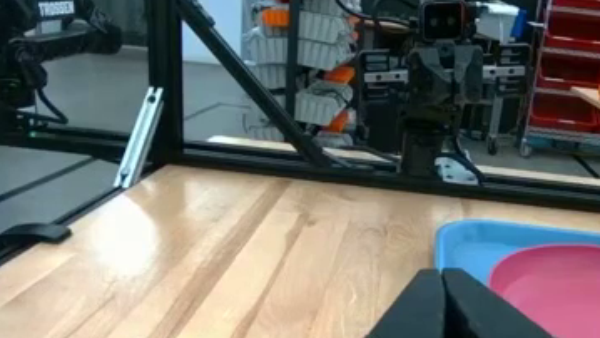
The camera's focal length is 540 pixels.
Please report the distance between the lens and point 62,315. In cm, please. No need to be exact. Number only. 43
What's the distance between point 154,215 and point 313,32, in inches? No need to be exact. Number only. 78
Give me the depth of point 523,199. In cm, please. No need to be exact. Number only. 70
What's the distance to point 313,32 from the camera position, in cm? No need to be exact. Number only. 248
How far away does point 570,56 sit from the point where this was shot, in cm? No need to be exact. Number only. 361
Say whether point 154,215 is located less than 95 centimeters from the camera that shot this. Yes
